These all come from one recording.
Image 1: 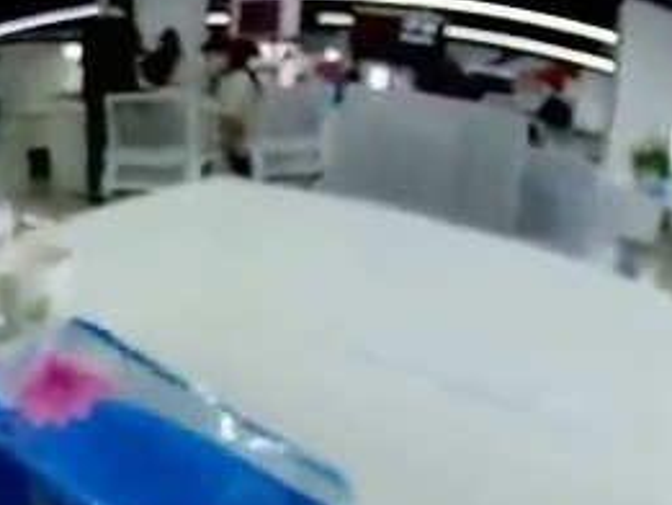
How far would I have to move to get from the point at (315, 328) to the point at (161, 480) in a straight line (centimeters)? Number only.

37.8

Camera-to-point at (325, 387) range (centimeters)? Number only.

41.7

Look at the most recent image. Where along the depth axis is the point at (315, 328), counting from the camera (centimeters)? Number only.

51.7

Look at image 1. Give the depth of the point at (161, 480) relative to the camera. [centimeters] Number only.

14.0

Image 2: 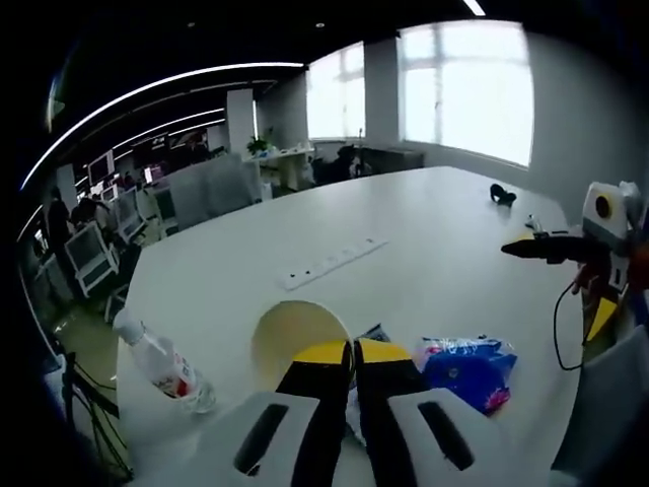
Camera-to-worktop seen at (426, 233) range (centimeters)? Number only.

59.7

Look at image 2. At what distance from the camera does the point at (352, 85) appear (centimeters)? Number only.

275.5

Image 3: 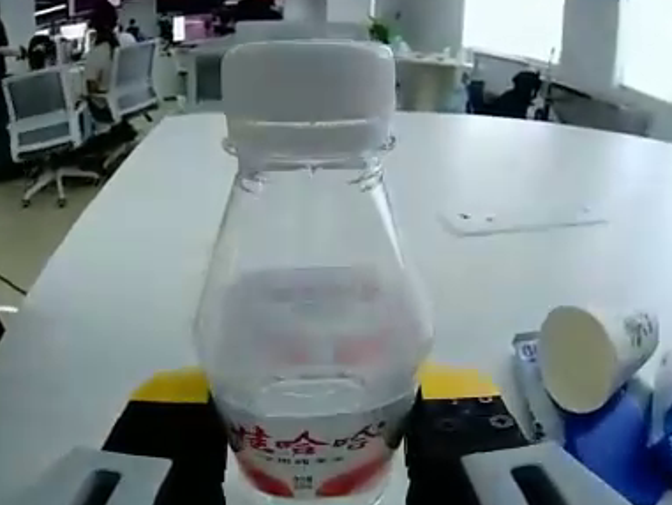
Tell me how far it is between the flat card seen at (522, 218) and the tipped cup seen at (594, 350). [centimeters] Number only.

30.4

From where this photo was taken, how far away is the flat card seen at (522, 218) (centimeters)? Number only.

44.9

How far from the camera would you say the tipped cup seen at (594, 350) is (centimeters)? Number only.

17.8

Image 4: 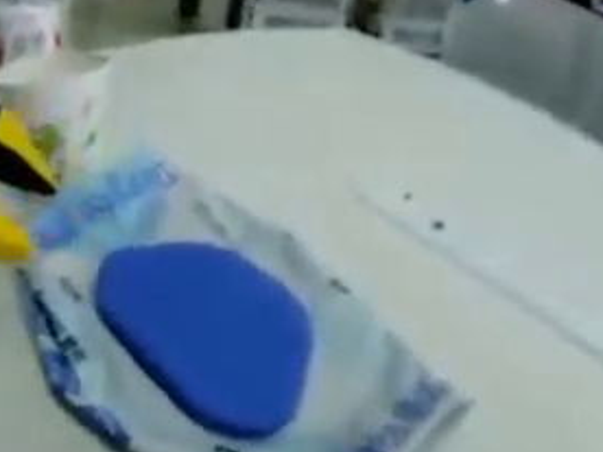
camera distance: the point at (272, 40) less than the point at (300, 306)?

No.

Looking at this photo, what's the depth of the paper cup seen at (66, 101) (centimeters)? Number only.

23.3

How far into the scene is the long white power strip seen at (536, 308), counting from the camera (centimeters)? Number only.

26.0

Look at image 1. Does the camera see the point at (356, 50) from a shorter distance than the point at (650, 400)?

No.

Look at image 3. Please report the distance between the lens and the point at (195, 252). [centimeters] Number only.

35.0

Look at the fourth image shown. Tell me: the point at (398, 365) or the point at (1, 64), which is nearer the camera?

point at (398, 365)

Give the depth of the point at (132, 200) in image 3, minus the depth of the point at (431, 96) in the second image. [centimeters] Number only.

-153.4

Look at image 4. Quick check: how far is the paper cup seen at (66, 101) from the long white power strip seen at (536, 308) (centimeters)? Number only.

30.5

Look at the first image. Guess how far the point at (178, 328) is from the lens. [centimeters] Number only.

48.1

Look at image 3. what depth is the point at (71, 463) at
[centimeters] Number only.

5.2

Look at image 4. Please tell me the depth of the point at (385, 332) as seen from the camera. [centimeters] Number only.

20.5

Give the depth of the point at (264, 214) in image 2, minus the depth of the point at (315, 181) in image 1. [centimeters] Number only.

-237.4

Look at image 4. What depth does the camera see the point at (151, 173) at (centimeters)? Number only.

25.1

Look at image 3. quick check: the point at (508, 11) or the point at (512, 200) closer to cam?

point at (512, 200)

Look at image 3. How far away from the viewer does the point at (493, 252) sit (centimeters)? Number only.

37.7

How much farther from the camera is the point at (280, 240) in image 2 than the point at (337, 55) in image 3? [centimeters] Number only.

53.3

